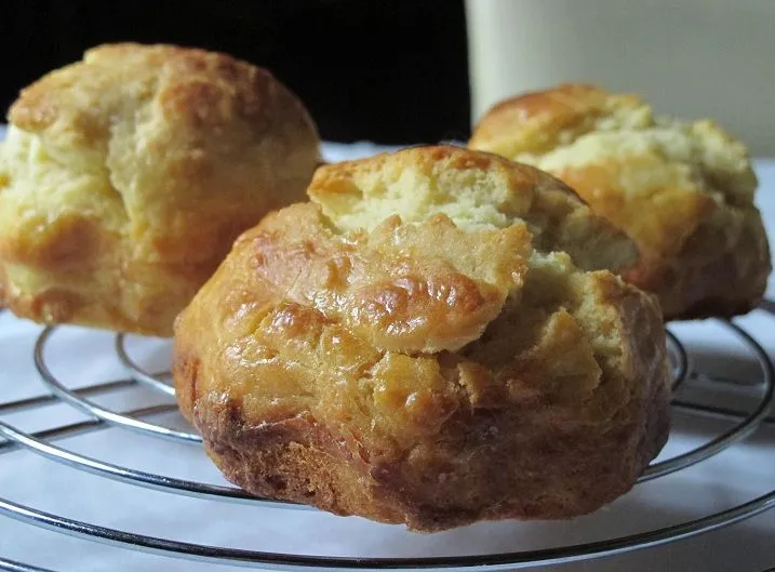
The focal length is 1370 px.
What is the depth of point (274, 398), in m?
0.196
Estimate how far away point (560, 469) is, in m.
0.195
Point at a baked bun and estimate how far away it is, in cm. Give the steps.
Position in the image: (424, 350)
Edges: (177, 333), (666, 363)
Apparent size = √((666 − 177)² + (363 − 333)²) = 490 px
Physical size ≈ 7.0 cm
Distance from the camera = focal length × physical size ÷ apparent size = 1370 × 7.0 ÷ 490 = 19.6 cm
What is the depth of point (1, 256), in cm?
25.4
